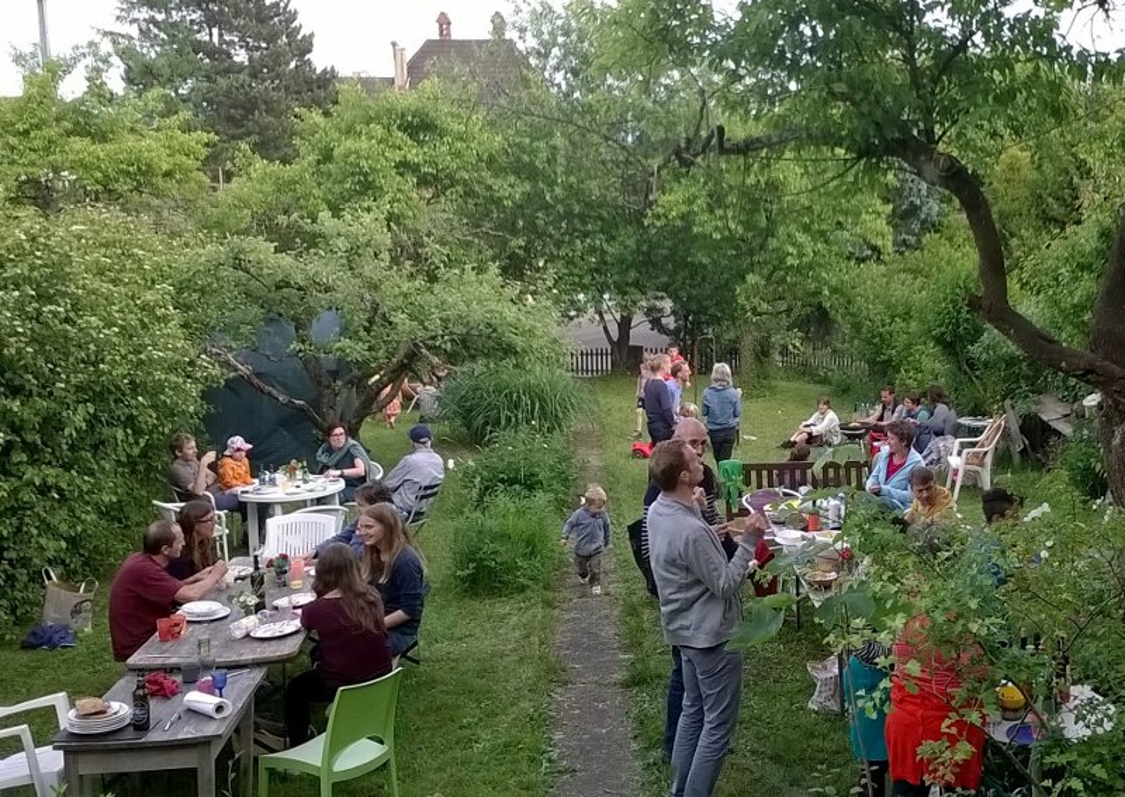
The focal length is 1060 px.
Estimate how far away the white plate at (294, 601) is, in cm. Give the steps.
Endpoints: (272, 602), (315, 599)
Actual size ≈ 23.9 cm
Size in the image = sqrt((315 - 272)^2 + (602 - 599)^2) = 43 px
Distance = focal length * actual size / size in the image = 1060 * 23.9 / 43 = 589.2 cm
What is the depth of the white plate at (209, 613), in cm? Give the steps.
Endpoints: (181, 612), (230, 609)
Actual size ≈ 26.6 cm
Size in the image = sqrt((230 - 181)^2 + (612 - 609)^2) = 49 px
Distance = focal length * actual size / size in the image = 1060 * 26.6 / 49 = 575.4 cm
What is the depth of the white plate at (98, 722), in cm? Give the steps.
Endpoints: (65, 726), (131, 715)
Actual size ≈ 27.1 cm
Size in the image = sqrt((131 - 65)^2 + (726 - 715)^2) = 67 px
Distance = focal length * actual size / size in the image = 1060 * 27.1 / 67 = 428.7 cm
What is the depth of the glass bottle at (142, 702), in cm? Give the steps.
Endpoints: (141, 673), (140, 732)
Actual size ≈ 24.2 cm
Size in the image = sqrt((141 - 140)^2 + (732 - 673)^2) = 59 px
Distance = focal length * actual size / size in the image = 1060 * 24.2 / 59 = 434.8 cm
